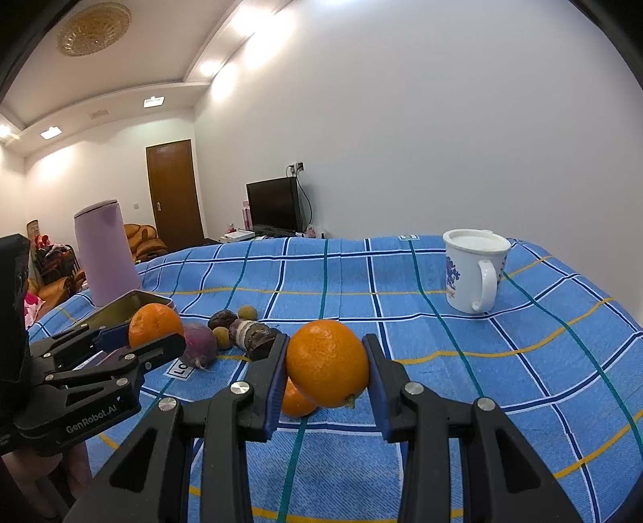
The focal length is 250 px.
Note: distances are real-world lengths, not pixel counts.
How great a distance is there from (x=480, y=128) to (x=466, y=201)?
1.275 ft

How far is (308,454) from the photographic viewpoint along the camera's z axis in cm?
14.4

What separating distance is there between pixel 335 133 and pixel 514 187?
3.849ft

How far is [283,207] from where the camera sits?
6.349 feet

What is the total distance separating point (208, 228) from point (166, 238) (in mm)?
817

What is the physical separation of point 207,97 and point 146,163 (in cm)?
154.5

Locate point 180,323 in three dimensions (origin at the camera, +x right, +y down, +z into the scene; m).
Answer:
(-0.109, 0.035, 0.161)

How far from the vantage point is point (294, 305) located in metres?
0.35

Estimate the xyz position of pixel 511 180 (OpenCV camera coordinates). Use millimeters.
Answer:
(861, -448, 833)

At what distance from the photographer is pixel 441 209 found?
1169 millimetres

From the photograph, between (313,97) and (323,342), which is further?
(313,97)

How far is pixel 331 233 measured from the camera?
1823 mm

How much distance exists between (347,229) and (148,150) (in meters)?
3.92

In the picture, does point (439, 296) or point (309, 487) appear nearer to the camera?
point (309, 487)

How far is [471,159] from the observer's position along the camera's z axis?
0.94 meters

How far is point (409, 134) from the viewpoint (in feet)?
3.72

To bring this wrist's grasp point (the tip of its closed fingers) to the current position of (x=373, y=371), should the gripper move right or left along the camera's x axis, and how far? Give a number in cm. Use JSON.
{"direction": "right", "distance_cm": 1.7}

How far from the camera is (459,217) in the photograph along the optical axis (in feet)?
3.65

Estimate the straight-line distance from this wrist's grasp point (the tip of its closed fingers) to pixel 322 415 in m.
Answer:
0.09

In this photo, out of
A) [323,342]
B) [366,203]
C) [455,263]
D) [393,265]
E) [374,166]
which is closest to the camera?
[323,342]

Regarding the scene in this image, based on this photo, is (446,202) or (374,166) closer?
(446,202)

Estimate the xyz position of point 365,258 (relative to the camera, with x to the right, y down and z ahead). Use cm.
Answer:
(6.8, -3.2, 41.3)

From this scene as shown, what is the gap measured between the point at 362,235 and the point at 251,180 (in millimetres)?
1525

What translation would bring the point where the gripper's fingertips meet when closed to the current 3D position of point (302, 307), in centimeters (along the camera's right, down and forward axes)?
(-3.3, 0.6, 22.0)

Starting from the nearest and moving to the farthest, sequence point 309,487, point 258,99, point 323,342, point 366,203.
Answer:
point 323,342, point 309,487, point 366,203, point 258,99

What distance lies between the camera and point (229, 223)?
319.3 centimetres

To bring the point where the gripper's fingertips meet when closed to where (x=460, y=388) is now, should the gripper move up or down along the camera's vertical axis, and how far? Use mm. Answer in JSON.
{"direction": "down", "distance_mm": 58}
